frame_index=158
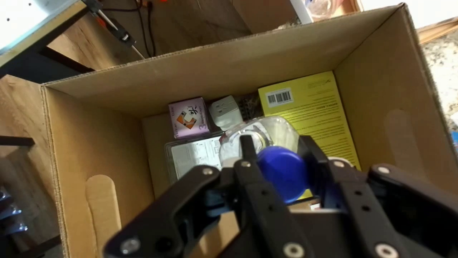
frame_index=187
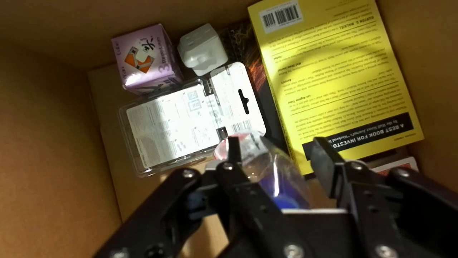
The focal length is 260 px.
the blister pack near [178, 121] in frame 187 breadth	9 cm
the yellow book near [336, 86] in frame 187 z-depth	30 cm
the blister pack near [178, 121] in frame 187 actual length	18 cm
